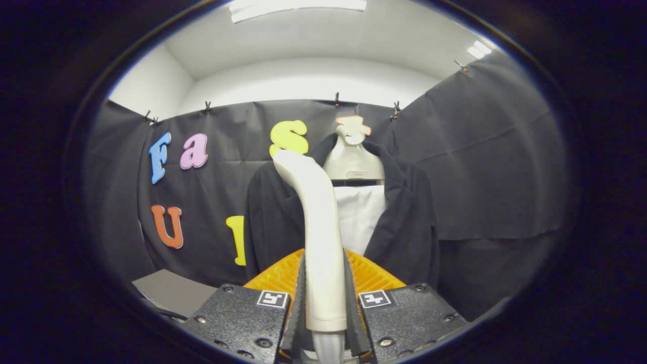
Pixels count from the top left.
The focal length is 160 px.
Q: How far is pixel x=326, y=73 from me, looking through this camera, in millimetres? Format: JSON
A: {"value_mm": 820}
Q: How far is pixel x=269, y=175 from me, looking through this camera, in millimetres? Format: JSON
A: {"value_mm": 270}
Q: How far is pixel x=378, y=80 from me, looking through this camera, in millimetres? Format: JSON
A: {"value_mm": 874}
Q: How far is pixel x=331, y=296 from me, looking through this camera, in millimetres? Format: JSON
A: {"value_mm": 78}
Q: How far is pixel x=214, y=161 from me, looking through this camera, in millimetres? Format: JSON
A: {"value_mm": 641}
